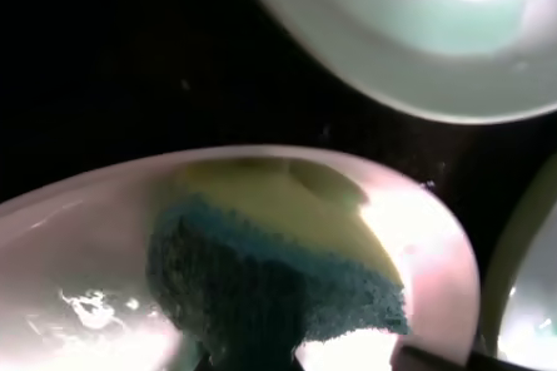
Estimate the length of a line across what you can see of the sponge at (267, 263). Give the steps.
Real size ~ 4.5 cm
Edges: (221, 160), (302, 341)
Size in pixels = sqrt((302 - 221)**2 + (341 - 160)**2) = 198 px
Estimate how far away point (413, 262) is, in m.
0.133
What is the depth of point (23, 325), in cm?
10.0
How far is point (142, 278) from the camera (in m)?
0.103
